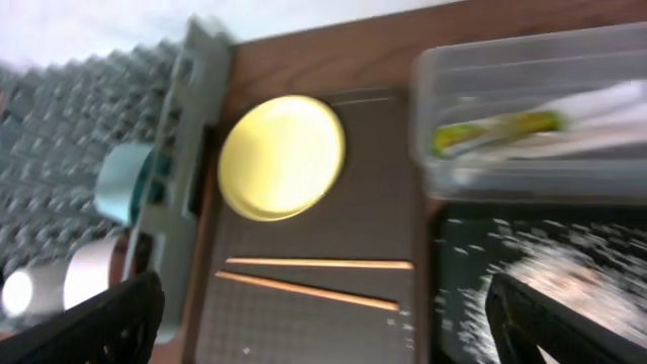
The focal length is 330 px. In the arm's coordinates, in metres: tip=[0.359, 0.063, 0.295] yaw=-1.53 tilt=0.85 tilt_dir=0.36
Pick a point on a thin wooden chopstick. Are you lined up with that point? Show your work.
Thin wooden chopstick: pixel (264, 282)
Going straight down, the gripper lands at: (412, 304)
Gap right in the image ≈ -0.181 m
Gap up in the image ≈ 0.026 m
Image right, in the arm's axes = (cos(yaw), sin(yaw)) = (cos(-1.53), sin(-1.53)) = (0.041, -0.999)
Image up, in the arm's axes = (-sin(yaw), cos(yaw)) = (0.999, 0.041)
Move = gap right × image right + gap up × image up = -0.181 × (0.041, -0.999) + 0.026 × (0.999, 0.041) = (0.019, 0.182) m
New position = tip + move = (0.359, 0.063) + (0.019, 0.182) = (0.378, 0.245) m
Distance to move = √(0.019² + 0.182²) = 0.183 m
Lined up (within 0.02 m)? 0.183 ≥ 0.02, so no
